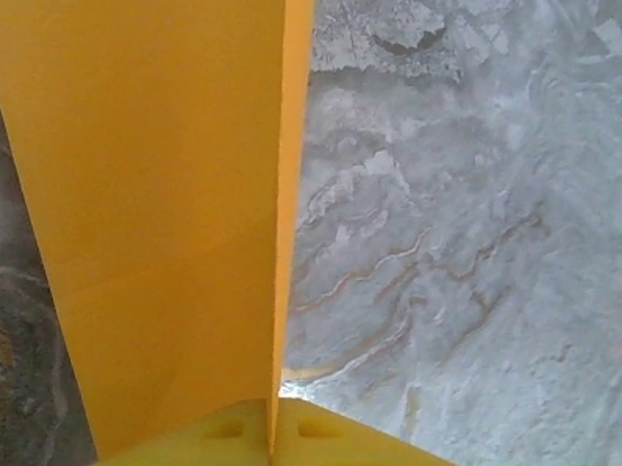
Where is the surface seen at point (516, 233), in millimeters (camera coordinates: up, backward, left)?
(0, -225, -73)

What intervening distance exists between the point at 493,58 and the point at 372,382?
0.133 metres

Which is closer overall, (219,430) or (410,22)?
(219,430)

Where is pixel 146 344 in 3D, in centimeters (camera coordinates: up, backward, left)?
(-2.2, -11.8, 3.2)

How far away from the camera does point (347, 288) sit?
16.5 centimetres

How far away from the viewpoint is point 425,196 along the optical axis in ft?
0.632

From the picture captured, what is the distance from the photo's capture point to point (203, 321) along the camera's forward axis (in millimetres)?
122

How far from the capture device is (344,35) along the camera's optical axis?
0.584 ft

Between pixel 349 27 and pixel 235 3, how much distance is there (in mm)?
57

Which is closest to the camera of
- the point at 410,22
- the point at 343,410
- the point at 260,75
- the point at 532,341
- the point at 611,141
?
the point at 260,75

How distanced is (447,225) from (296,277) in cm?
6.6

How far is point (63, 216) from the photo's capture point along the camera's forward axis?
113mm

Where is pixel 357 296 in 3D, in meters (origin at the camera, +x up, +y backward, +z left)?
(-0.017, -0.167, -0.012)

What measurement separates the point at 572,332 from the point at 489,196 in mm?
67

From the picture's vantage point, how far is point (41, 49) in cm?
11.3

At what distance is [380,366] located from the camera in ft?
0.557

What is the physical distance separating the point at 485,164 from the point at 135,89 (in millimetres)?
137

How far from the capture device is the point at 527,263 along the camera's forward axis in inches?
8.92

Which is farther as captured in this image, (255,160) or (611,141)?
(611,141)

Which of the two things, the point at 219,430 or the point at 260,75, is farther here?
the point at 260,75

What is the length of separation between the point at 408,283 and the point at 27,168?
11.1 centimetres

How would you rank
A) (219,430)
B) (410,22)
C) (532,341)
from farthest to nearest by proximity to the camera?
1. (532,341)
2. (410,22)
3. (219,430)

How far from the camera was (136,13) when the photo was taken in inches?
4.77
